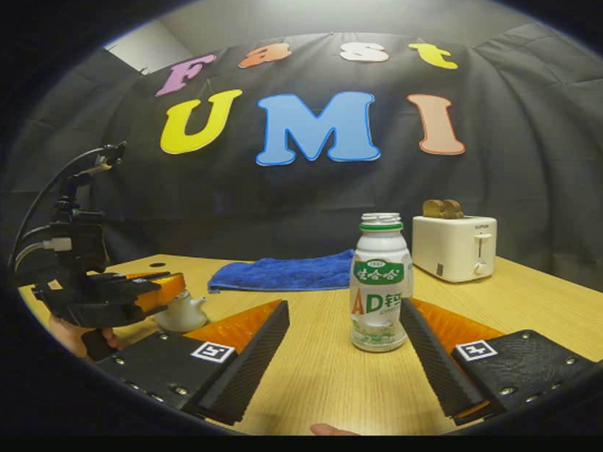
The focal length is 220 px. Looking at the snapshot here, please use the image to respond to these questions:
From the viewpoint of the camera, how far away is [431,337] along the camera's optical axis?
0.078m

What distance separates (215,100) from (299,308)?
77.6 centimetres

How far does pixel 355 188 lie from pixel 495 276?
0.450 meters

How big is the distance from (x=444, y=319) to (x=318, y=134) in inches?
23.77

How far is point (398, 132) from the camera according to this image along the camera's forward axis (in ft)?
1.782

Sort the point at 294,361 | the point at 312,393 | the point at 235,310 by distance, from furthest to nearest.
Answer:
the point at 235,310, the point at 294,361, the point at 312,393

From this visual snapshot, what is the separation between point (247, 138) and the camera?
0.609 metres

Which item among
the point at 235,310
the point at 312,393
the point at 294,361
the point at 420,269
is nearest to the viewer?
the point at 312,393

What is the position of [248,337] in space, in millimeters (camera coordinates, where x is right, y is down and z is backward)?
(-29, 62, -94)

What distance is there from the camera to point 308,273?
432 mm

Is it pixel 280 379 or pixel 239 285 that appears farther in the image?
pixel 239 285

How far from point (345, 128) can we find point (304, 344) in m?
0.598

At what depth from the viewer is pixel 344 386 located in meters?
0.145

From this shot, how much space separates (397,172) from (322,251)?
33.6 centimetres

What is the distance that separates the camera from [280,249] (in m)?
0.645

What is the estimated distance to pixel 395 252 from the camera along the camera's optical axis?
0.174 metres

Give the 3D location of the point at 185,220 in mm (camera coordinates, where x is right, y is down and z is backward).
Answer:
(-414, -25, -694)

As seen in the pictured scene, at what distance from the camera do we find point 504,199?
489 millimetres

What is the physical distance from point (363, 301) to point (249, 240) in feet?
1.703

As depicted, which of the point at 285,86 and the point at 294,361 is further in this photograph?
the point at 285,86

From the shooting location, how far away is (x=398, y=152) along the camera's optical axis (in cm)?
55.3

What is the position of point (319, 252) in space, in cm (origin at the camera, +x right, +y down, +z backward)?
(5.0, 8.5, -62.7)

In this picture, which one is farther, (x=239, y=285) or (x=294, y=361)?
(x=239, y=285)
